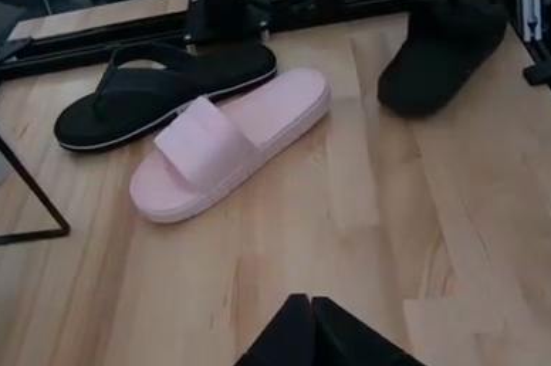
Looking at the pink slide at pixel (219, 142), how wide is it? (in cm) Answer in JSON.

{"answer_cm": 9.4}

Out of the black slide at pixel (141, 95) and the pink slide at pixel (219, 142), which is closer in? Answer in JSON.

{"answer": "pink slide"}

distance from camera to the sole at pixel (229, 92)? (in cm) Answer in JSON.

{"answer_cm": 57.0}

